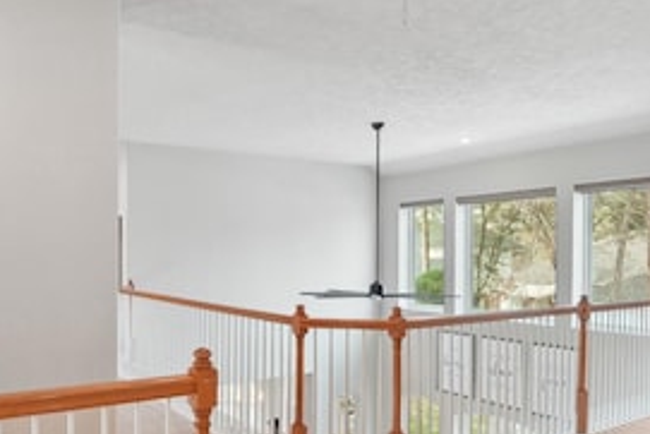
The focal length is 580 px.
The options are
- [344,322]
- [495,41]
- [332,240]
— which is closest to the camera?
[344,322]

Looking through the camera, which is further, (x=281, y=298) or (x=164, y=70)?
(x=281, y=298)

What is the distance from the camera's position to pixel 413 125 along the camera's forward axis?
6.44 m

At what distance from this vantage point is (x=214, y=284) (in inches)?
277

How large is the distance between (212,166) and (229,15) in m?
3.88

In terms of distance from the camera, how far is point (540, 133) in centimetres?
689

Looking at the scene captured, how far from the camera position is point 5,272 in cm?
212

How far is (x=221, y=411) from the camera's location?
13.6 ft

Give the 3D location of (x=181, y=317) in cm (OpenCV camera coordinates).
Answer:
(-135, 93, 504)

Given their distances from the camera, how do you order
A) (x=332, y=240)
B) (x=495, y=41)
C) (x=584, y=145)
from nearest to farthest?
(x=495, y=41), (x=584, y=145), (x=332, y=240)

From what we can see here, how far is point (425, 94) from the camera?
5.31 m

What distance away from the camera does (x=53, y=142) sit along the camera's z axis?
7.54 ft

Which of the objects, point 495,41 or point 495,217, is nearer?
point 495,41

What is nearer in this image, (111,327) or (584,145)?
(111,327)

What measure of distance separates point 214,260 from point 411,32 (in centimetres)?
405

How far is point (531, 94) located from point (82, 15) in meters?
4.03

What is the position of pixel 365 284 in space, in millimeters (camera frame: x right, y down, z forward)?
(476, 1042, 8841)

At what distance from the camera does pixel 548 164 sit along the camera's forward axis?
24.2 ft

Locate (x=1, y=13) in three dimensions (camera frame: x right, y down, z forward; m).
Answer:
(-1.33, -0.83, 2.21)

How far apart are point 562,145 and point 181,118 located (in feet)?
14.0

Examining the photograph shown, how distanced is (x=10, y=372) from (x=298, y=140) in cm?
518

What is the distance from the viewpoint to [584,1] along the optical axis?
11.9 feet

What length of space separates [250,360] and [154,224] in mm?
3162
